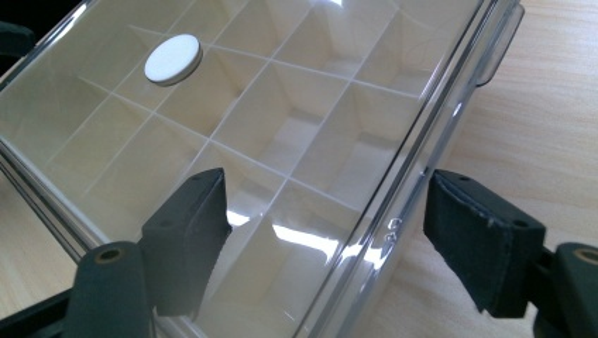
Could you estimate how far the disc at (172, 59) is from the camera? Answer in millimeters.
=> 166
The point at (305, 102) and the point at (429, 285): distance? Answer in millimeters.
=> 132
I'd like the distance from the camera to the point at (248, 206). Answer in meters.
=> 0.202
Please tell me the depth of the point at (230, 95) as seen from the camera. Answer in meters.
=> 0.239
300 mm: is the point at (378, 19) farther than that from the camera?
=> no
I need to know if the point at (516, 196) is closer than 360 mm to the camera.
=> yes
